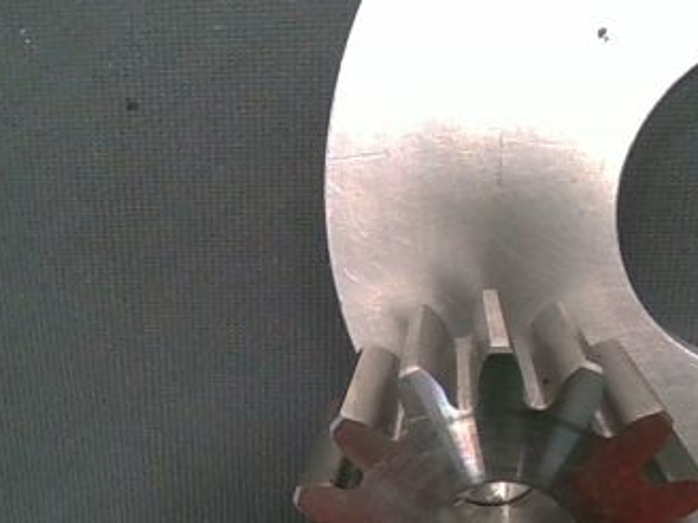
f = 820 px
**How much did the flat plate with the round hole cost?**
Can't tell from the photo.

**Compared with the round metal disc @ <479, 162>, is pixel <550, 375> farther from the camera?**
no

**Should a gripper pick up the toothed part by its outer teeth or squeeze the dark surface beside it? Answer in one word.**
Teeth

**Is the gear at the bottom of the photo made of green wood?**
No, it's a shiny silver metal gear.

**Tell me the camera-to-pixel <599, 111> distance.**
approximately 11 cm

